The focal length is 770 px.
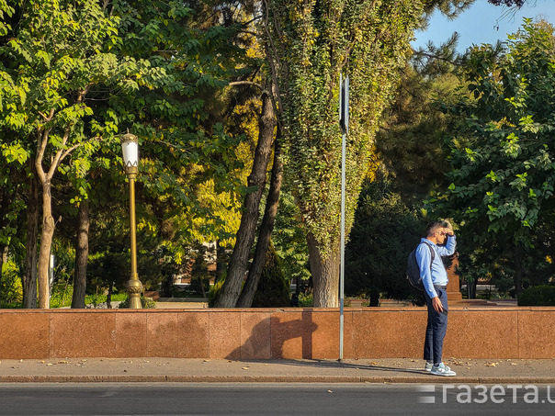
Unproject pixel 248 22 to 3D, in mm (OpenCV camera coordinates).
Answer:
(-734, -4706, 19482)

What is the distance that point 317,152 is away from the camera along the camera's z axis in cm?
1521

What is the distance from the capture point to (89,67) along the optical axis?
608 inches

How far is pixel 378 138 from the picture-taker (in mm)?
27279

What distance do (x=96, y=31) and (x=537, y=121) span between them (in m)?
9.00

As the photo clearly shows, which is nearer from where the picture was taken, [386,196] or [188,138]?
[188,138]

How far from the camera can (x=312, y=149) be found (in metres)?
15.0

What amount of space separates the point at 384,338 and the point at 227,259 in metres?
34.0

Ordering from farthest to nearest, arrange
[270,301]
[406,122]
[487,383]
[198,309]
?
1. [406,122]
2. [270,301]
3. [198,309]
4. [487,383]

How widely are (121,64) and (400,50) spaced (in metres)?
5.75

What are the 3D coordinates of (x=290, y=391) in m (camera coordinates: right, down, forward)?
(0.17, 2.31, 9.66)

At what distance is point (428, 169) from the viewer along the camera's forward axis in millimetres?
27879

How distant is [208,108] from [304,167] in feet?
22.8

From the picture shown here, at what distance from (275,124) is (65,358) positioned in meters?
8.26

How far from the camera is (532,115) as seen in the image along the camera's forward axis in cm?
1497

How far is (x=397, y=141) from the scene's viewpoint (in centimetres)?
2677

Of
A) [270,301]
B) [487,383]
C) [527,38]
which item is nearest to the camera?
[487,383]

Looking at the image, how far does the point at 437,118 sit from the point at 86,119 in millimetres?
12469

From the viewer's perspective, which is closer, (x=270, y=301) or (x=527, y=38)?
(x=527, y=38)

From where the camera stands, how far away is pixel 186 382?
10.5 metres

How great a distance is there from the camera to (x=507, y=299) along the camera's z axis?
150 ft

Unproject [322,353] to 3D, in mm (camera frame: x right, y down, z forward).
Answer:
(739, 2360, 12495)

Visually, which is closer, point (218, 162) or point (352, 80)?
point (352, 80)
